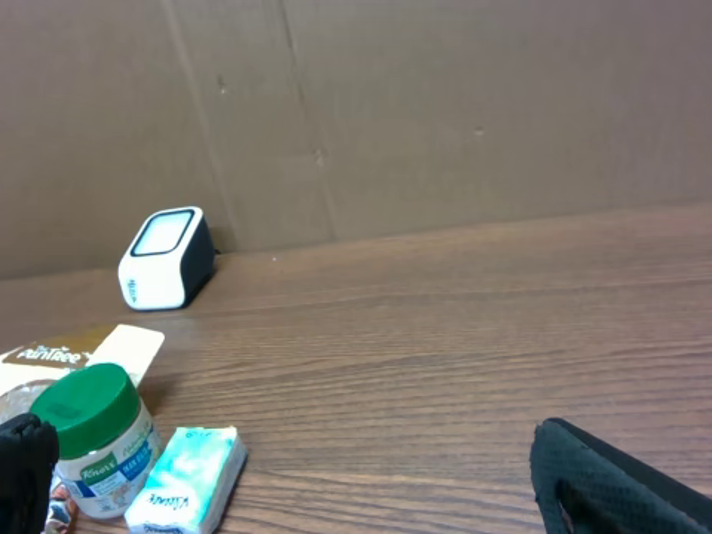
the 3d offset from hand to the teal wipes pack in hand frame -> 7.4 cm to the left; 17.7 cm down; 12.9 cm forward
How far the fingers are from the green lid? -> 25.4 cm
